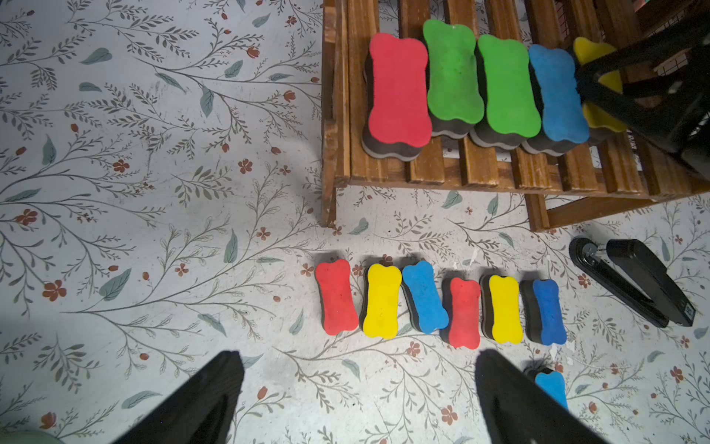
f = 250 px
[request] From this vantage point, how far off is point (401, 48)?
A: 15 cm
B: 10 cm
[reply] A
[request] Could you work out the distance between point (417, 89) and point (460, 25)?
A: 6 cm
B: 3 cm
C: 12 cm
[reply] A
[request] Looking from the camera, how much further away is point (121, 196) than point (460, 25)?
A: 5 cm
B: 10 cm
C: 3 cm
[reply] B
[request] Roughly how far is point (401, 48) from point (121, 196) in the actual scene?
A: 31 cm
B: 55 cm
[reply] A
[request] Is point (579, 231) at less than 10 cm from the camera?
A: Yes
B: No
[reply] B
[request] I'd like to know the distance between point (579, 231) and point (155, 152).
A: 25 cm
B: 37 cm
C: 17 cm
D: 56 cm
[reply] D
